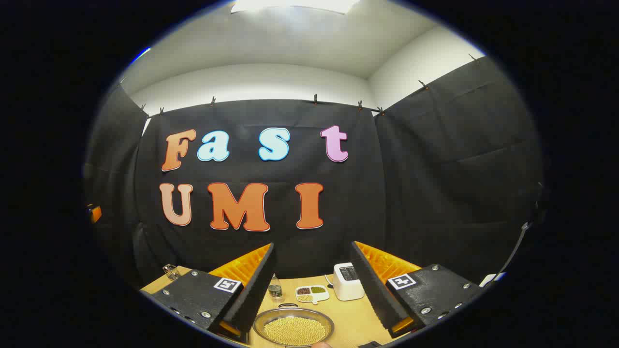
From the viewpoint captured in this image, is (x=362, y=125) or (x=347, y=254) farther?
(x=362, y=125)

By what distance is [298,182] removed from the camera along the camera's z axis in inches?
31.99

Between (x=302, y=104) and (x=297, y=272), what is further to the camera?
(x=302, y=104)

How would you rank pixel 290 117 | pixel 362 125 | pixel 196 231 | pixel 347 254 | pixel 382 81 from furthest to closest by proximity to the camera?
pixel 382 81, pixel 362 125, pixel 290 117, pixel 347 254, pixel 196 231

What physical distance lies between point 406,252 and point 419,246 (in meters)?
0.094

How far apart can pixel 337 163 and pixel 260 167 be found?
0.432 metres

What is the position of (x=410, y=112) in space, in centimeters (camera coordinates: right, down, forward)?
(65.5, -48.1, 75.1)

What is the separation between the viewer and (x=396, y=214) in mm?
808

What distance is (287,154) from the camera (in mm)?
825

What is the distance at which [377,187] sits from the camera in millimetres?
909

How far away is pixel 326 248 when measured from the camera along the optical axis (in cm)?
78.1

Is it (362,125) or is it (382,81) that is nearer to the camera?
(362,125)

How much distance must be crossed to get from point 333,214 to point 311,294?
19.78 inches

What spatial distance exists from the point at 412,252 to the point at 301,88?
1891 mm

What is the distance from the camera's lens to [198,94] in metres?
1.055

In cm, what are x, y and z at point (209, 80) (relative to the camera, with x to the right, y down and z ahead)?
(-110.9, -122.1, 109.0)

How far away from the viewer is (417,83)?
957 millimetres

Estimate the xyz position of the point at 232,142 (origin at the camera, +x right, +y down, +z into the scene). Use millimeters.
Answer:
(-430, -226, 768)

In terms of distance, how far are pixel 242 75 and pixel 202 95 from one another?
20.43 inches

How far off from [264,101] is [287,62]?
51.72 inches

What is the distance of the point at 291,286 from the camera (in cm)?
59.3

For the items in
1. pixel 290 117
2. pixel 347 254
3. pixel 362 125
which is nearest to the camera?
pixel 347 254

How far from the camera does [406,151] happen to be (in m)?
0.791
